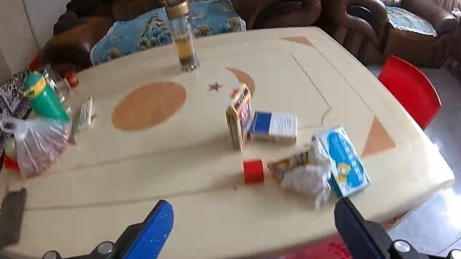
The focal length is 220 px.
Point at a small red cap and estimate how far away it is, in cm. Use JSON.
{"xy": [254, 171], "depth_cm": 33.9}
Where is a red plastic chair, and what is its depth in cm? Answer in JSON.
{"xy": [410, 91], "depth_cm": 60.4}
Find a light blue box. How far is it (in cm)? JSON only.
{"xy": [345, 161], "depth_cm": 33.9}
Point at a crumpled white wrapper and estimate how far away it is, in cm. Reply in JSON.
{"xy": [308, 178], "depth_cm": 32.0}
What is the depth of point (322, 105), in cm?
48.5
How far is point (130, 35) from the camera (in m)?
1.050
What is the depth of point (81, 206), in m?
0.321
